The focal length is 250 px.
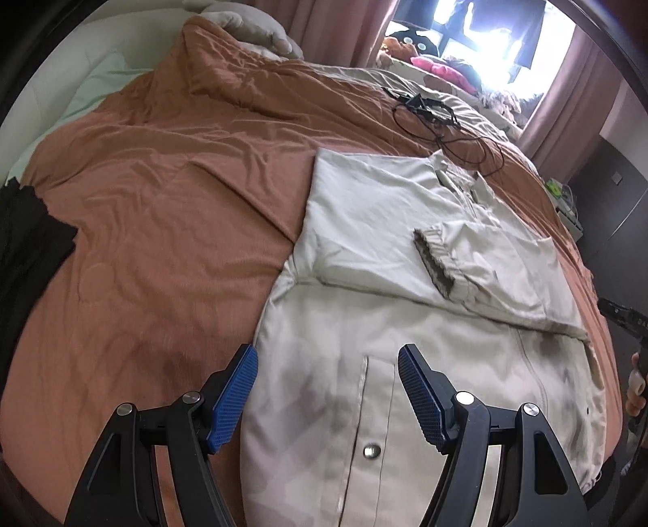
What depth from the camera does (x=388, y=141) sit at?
1.720 feet

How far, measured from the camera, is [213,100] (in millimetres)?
456

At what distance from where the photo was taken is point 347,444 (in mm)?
159

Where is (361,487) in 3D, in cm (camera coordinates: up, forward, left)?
(-15.2, 13.8, -2.6)

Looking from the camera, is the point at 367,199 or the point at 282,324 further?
the point at 367,199

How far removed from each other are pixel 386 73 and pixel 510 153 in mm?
663

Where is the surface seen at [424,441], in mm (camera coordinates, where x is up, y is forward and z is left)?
(-133, 167, -83)

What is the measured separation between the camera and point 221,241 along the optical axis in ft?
0.83

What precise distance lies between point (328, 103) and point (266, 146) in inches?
9.63

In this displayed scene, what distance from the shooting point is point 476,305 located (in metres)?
0.27

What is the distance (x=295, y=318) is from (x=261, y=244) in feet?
0.31

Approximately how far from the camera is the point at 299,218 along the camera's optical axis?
303 millimetres

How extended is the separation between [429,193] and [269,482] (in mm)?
460

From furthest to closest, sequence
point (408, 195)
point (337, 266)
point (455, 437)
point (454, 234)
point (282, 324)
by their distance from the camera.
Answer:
point (408, 195)
point (454, 234)
point (337, 266)
point (282, 324)
point (455, 437)

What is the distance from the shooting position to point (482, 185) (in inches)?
19.26

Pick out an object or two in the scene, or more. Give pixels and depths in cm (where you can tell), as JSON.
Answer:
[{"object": "black garment", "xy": [24, 251]}, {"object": "snap button", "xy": [371, 450], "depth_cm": 15.9}, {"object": "large beige jacket", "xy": [364, 259], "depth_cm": 26.5}, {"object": "orange-brown bedspread", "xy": [161, 194], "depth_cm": 27.5}]

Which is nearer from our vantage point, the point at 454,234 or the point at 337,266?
the point at 337,266

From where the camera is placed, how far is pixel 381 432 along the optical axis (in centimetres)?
16.9
